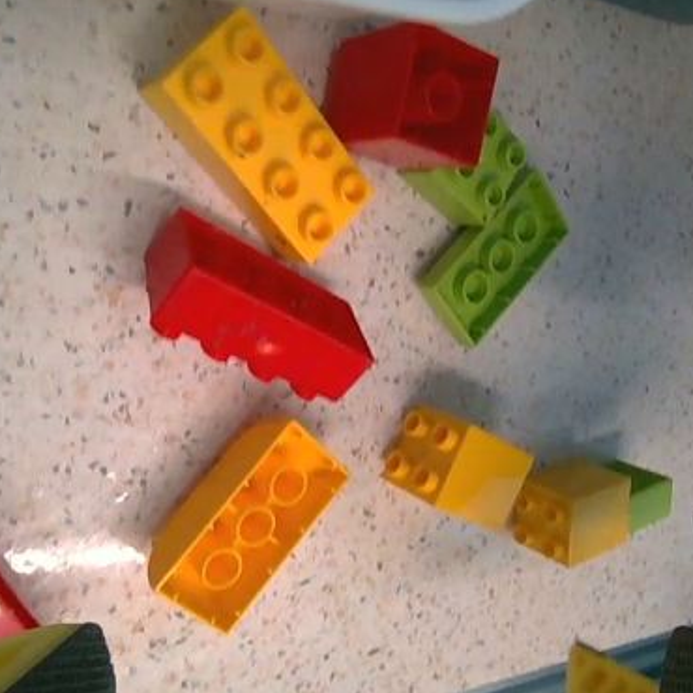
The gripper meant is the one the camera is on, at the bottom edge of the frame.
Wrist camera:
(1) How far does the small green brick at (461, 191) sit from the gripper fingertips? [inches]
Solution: 7.2 in
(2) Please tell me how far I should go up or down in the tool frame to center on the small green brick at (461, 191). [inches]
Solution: 0.9 in up
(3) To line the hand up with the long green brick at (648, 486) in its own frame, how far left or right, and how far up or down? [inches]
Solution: 4.7 in to the right / 4.5 in down
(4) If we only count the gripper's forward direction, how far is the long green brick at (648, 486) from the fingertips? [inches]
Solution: 8.3 in
